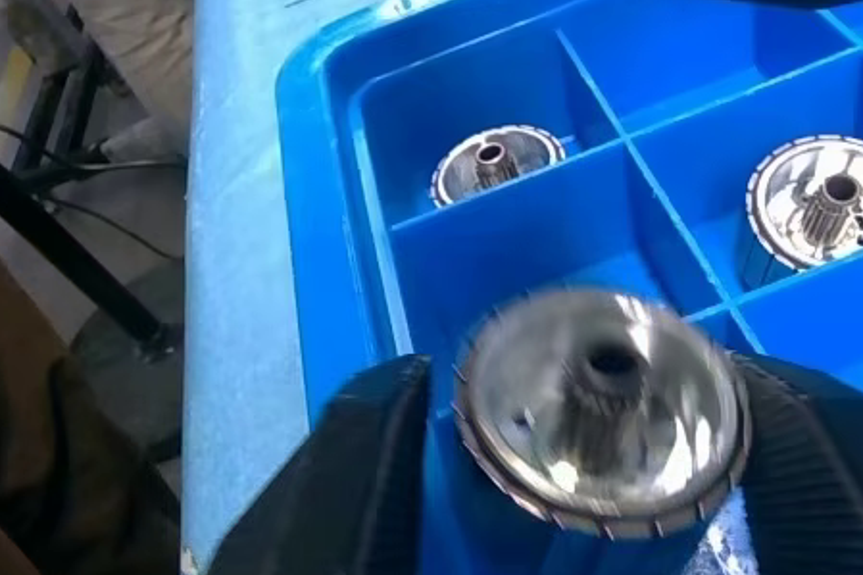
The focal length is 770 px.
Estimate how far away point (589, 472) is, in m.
0.087
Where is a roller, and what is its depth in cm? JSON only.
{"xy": [602, 414], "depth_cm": 8.9}
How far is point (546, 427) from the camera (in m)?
0.090
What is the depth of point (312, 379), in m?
0.128
